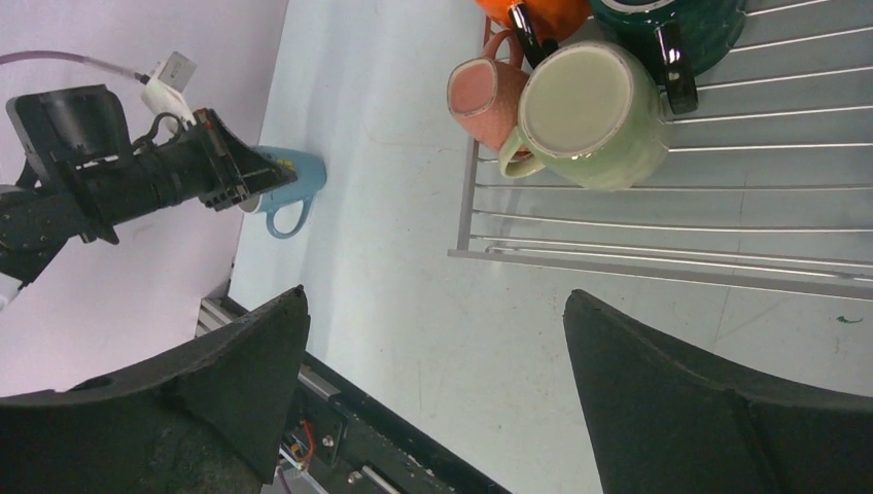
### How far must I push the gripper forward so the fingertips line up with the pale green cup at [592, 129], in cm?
14.2 cm

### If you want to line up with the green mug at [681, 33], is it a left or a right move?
right

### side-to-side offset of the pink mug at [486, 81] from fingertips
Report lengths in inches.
right by 1.4 in

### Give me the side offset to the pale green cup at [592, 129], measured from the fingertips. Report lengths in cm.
right by 9.4 cm

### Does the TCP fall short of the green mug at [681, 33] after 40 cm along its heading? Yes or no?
no

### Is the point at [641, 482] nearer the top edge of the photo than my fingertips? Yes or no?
no

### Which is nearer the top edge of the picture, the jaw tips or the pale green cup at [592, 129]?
the pale green cup at [592, 129]

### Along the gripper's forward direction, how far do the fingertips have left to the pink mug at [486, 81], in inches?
8.1 in

